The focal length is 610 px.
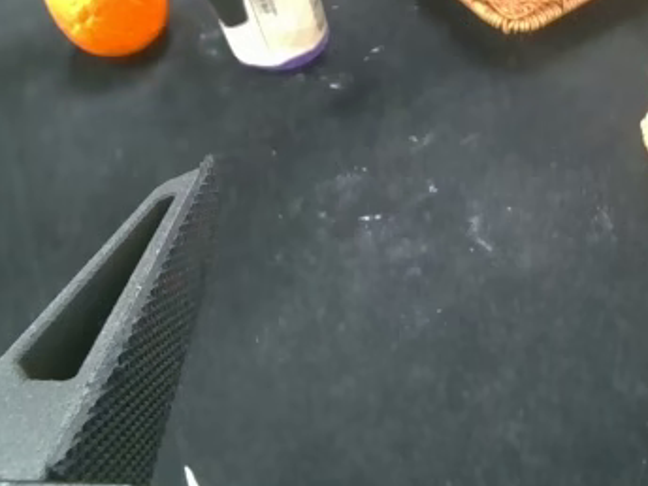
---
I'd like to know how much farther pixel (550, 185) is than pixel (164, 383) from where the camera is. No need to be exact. About 20 centimeters.
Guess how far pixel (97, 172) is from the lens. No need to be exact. About 38 centimeters.
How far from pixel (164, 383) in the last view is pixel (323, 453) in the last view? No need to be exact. About 17 centimeters.
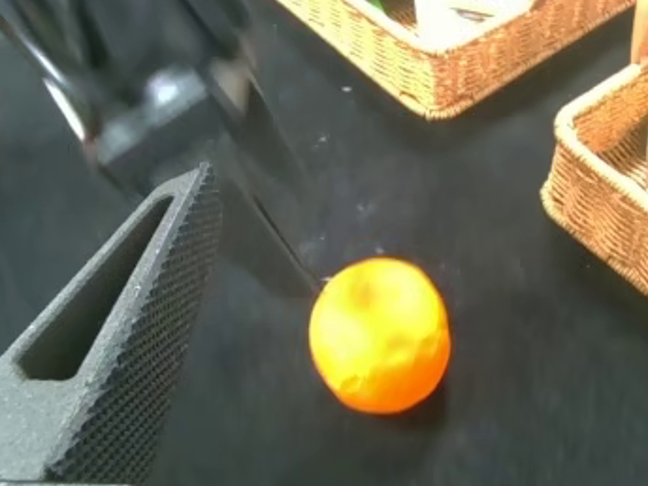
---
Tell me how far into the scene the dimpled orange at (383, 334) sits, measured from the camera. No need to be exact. About 29 centimeters.
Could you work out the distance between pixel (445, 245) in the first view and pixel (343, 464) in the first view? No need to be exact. About 11 centimeters.
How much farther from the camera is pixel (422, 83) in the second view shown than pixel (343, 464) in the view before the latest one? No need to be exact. 18 centimeters.
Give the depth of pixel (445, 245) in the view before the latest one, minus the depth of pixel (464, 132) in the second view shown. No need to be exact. -15 centimeters.
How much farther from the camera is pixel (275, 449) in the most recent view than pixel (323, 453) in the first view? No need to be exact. 7 centimeters.
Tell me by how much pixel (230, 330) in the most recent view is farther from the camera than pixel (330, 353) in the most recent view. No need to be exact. About 8 centimeters.
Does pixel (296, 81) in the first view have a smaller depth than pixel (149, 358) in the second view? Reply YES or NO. NO.
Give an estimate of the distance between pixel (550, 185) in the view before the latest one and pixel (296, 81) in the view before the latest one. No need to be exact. About 17 centimeters.
